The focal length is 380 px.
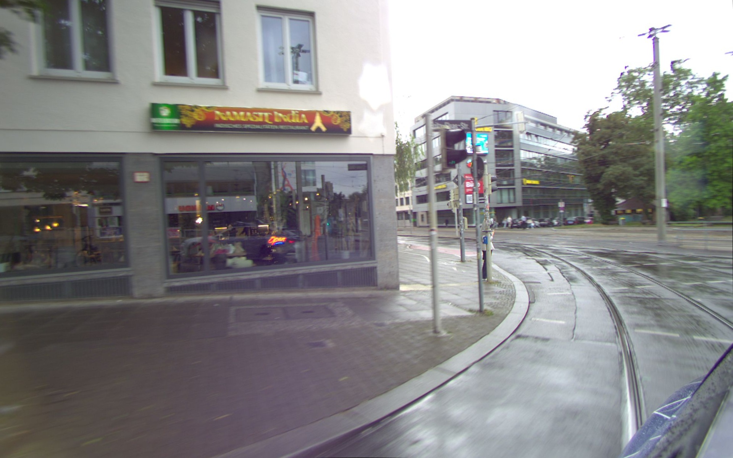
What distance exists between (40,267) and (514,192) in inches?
2500

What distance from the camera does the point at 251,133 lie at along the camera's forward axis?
8.00m

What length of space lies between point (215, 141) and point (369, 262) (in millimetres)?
4178

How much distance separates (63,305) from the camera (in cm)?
665

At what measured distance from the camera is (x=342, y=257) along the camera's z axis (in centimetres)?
898

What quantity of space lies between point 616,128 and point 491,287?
45189 millimetres

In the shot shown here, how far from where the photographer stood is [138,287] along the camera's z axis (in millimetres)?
7346

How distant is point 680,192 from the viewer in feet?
122

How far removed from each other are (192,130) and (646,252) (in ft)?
62.0

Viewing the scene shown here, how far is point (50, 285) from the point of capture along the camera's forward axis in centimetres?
696

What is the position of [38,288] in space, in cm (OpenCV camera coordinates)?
(-584, 111, 685)

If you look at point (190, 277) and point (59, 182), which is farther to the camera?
point (59, 182)

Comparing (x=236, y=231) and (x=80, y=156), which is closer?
(x=80, y=156)

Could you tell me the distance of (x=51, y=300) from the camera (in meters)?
6.90

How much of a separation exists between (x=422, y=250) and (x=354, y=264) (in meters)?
13.5

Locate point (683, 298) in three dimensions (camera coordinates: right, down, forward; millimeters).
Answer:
(6425, 1421, 7575)

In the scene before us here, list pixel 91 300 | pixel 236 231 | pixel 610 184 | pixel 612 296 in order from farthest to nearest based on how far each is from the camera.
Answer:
pixel 610 184 → pixel 236 231 → pixel 612 296 → pixel 91 300

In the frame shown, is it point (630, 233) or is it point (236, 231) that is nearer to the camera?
point (236, 231)

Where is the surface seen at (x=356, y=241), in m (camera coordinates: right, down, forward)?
(-0.14, 0.43, 10.15)

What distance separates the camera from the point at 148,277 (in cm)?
741

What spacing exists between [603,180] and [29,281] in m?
52.8

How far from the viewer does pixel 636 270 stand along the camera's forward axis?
1195 centimetres

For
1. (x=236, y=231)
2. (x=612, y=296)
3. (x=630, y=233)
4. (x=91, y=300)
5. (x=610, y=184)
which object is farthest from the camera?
(x=610, y=184)
